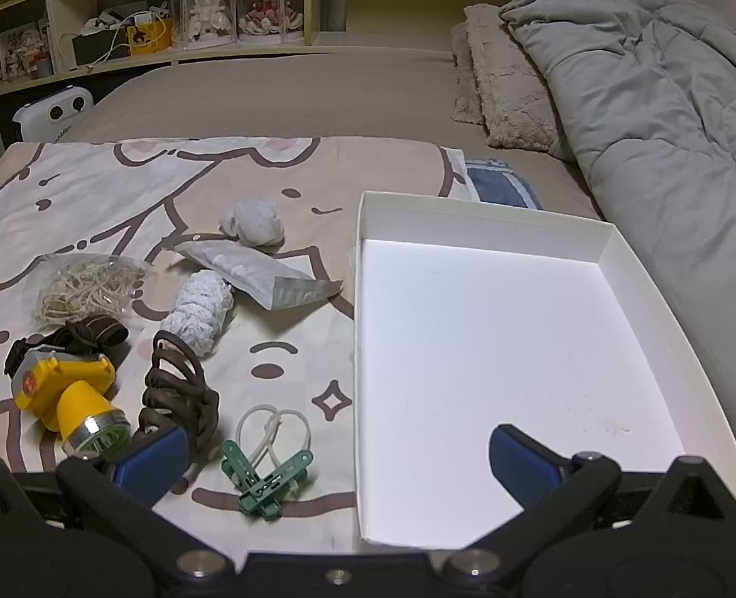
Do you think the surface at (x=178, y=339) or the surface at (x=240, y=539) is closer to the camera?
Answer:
surface at (x=240, y=539)
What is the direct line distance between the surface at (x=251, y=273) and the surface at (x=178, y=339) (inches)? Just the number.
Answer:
3.6
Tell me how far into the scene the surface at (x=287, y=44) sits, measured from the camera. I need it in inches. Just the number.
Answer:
40.1
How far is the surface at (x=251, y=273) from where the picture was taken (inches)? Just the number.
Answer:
14.8
